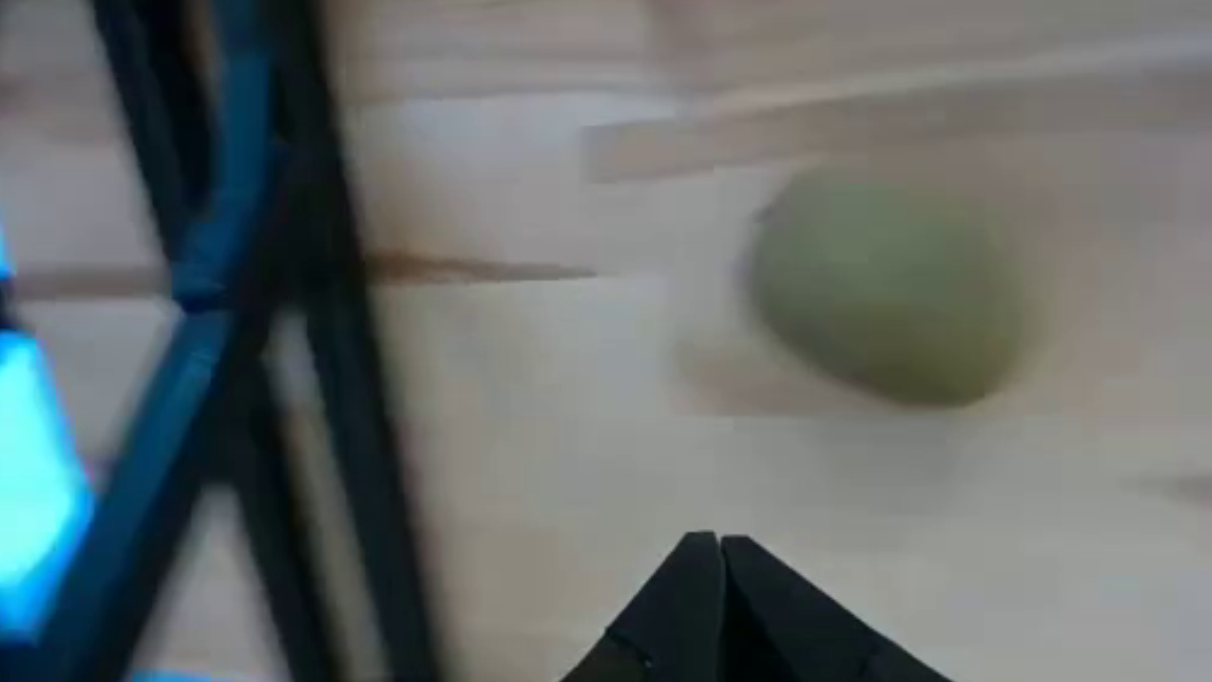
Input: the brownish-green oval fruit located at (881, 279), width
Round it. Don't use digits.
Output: Two inches
